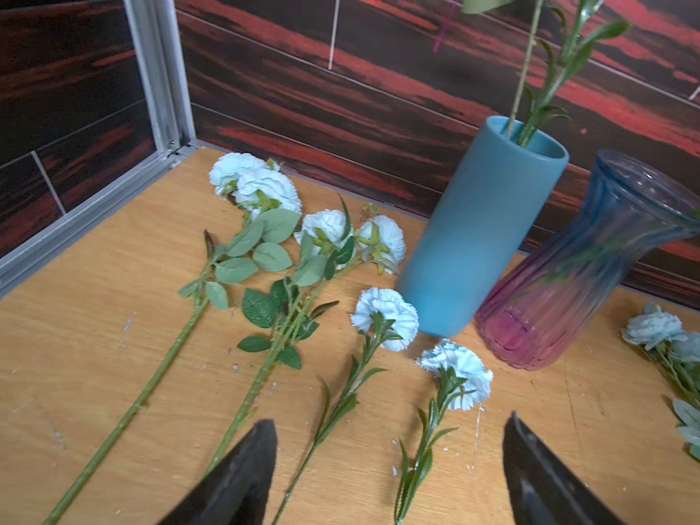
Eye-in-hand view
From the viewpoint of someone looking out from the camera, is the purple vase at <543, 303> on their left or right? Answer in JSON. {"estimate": "right"}
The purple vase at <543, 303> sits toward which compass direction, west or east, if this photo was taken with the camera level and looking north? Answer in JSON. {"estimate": "east"}
